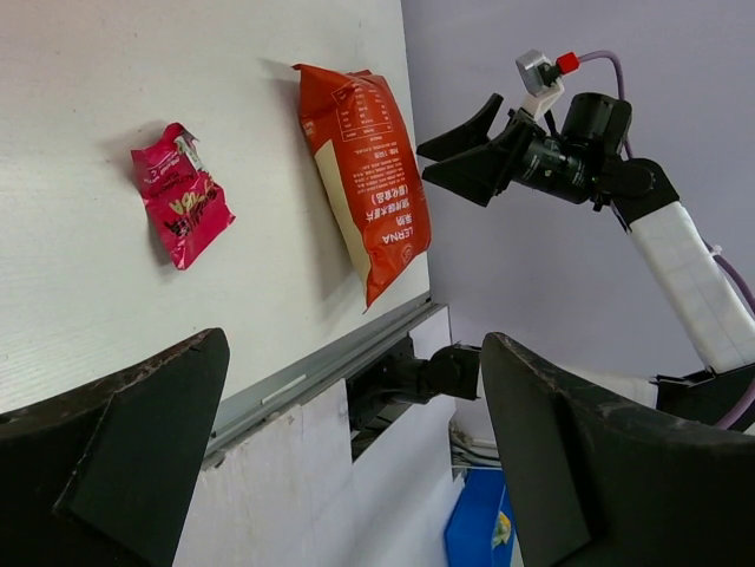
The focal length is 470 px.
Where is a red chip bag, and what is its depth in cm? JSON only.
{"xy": [349, 117], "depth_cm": 47.5}
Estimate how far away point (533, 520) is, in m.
0.101
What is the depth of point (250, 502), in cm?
42.3
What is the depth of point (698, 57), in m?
0.654
